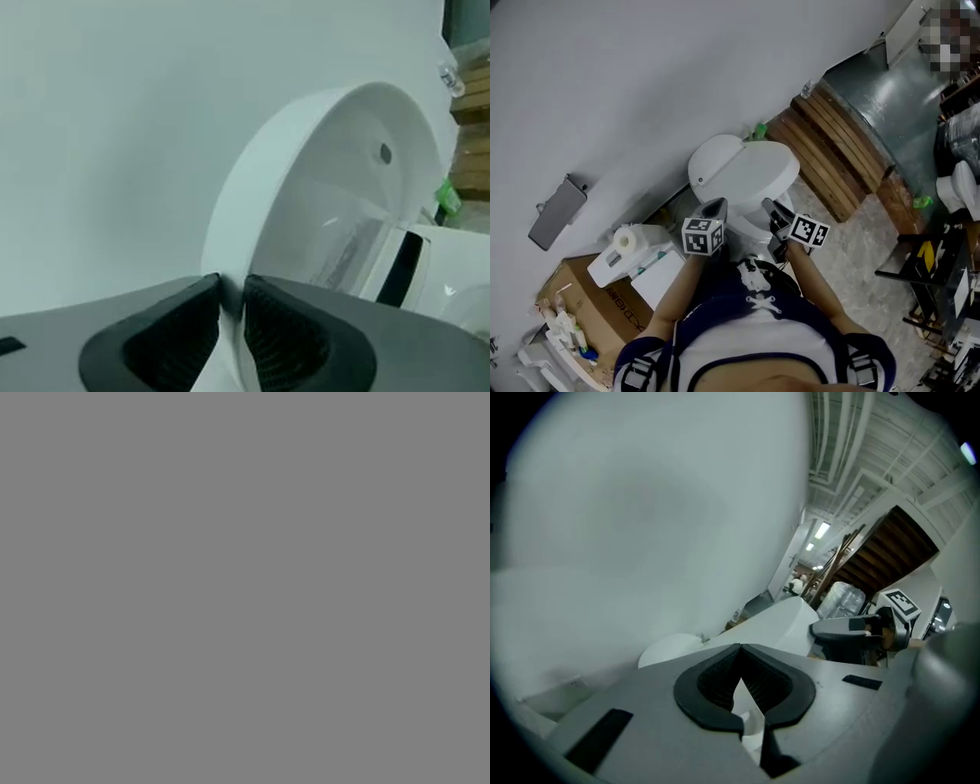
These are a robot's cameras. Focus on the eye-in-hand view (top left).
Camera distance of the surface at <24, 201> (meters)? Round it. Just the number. 0.39
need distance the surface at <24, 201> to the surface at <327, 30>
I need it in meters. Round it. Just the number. 0.94
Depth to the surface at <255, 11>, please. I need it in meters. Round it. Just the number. 0.49
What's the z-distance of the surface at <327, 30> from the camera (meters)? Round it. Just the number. 0.56
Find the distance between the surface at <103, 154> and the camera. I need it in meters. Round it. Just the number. 0.43
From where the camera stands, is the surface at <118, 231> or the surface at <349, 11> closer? surface at <118, 231>
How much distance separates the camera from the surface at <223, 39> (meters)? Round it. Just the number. 0.48
